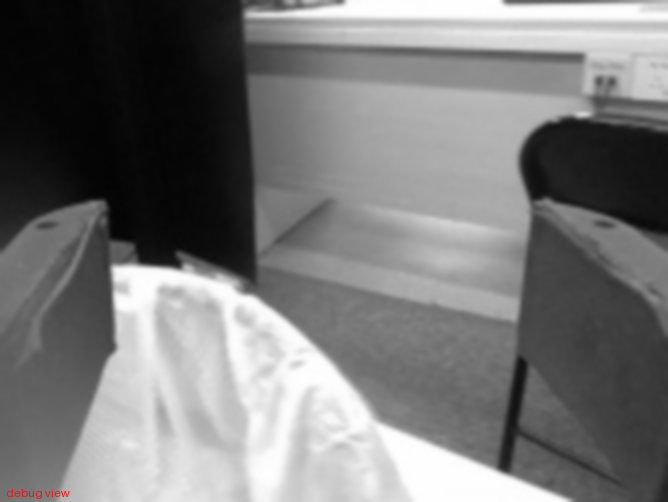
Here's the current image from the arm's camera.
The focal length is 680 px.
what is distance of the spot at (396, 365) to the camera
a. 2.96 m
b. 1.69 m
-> b.
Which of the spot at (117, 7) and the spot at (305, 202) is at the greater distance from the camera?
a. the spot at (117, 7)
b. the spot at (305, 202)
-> b.
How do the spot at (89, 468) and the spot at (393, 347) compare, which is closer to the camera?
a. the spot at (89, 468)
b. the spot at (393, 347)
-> a.
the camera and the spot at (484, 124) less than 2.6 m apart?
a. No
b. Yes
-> b.
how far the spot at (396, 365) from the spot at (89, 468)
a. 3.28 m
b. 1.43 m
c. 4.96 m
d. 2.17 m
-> b.
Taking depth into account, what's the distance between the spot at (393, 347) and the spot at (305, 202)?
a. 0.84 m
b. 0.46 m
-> a.
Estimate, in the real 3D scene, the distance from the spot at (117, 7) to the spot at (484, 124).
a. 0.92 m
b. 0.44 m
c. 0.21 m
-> a.
